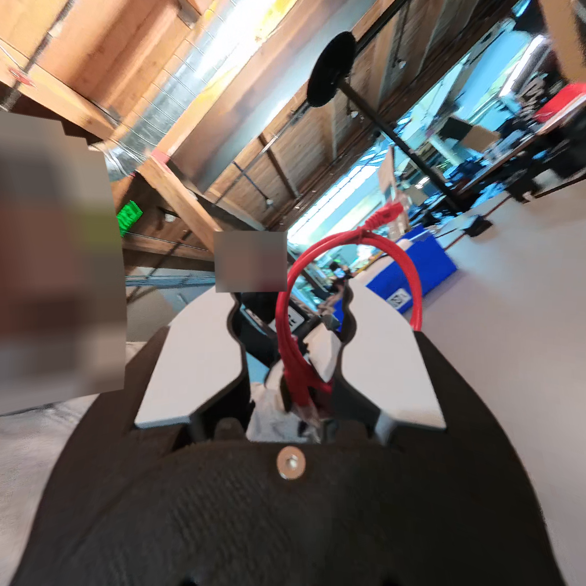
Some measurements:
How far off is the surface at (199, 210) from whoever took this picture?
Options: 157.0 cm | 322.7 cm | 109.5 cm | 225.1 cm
225.1 cm
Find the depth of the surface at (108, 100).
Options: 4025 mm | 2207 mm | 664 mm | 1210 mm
2207 mm
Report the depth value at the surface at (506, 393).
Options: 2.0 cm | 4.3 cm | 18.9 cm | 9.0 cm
18.9 cm
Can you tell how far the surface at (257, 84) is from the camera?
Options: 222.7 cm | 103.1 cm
222.7 cm
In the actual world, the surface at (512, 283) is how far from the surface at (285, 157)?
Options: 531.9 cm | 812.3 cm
531.9 cm
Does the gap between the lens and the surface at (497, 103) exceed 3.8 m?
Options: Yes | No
No
